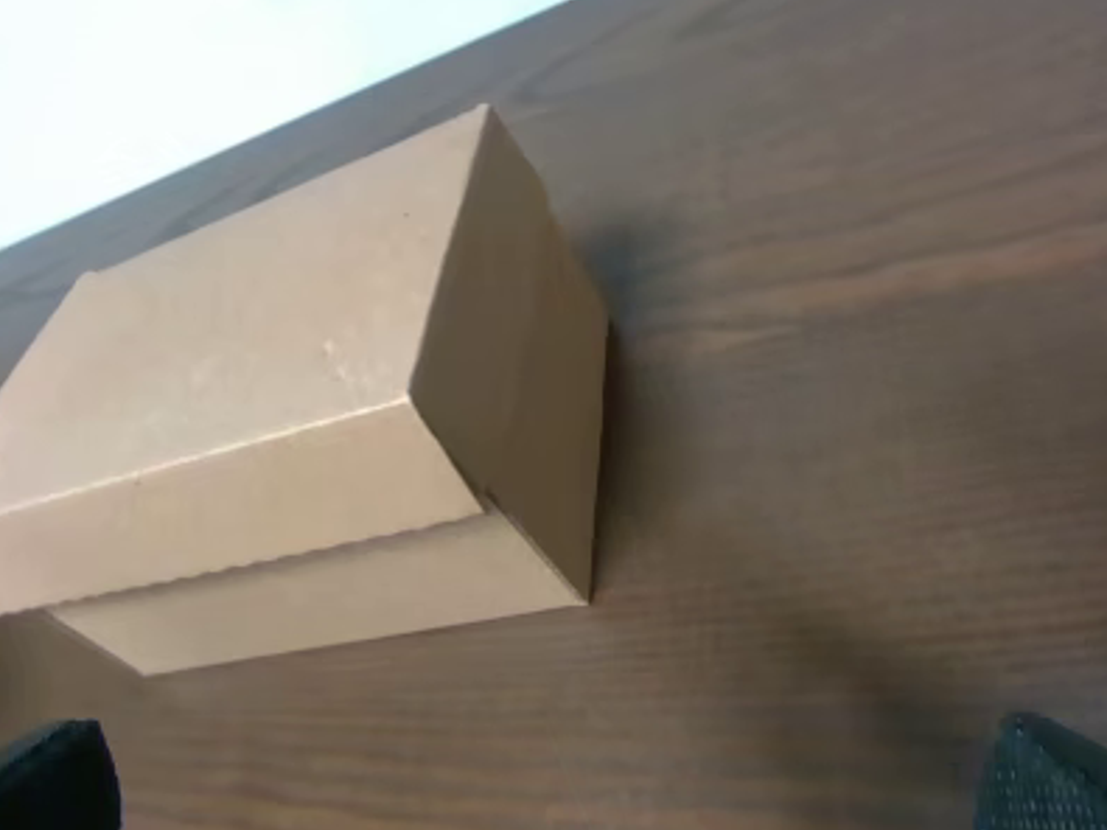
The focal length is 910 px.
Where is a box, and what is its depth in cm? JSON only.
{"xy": [270, 469], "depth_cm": 22.7}
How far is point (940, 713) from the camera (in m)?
0.210
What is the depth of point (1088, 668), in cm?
20.2
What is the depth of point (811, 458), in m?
0.272
